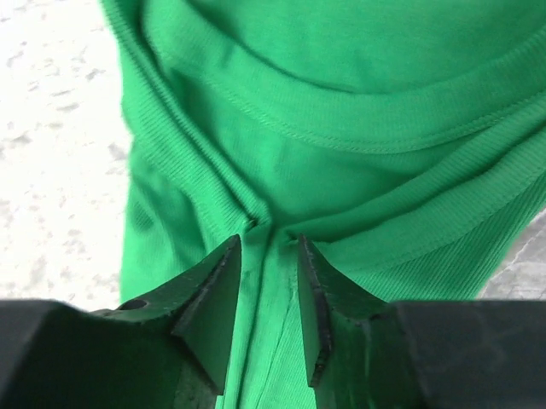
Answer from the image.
<question>Quick one: fingertip distance to the green fabric @ (374,128)?</question>
<answer>6.8cm</answer>
